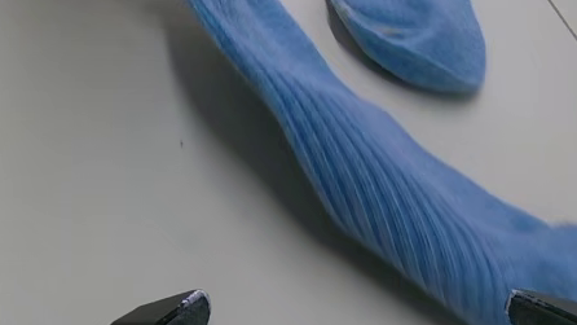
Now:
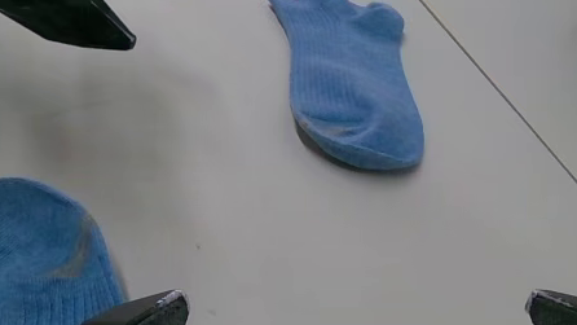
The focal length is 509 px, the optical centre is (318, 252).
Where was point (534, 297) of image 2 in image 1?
on the gripper
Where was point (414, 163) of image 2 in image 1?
[474, 88]
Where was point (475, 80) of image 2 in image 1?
[544, 10]
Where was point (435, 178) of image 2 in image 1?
[496, 112]
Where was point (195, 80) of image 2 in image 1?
out of view
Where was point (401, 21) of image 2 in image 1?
out of view
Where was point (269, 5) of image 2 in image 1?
out of view
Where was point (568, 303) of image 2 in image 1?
on the gripper
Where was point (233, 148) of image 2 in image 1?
hidden
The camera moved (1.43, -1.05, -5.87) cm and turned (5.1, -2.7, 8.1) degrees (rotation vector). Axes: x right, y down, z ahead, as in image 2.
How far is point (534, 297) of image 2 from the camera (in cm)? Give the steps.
Same point in image 1: it moves with the camera, so can't triangulate
Depth ≈ 10.1 cm
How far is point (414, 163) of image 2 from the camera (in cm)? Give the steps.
Same point in image 1: (474, 88)
Lens distortion: small
With the camera's turn undone = (474, 88) rotated by (-5.1, 2.7, -8.1) degrees = (475, 113)
Disparity in x = 475 − 414 = 61 px
Pixels from centre = 475 − 318 = 157 px
Depth = (focal length × move right − pixels from centre × move ahead) / disparity = (509 × 1.43 − 157 × (-5.87)) / 61 = (727.87 − (-921.59)) / 61 = 1649.46 / 61 = 27.0 cm
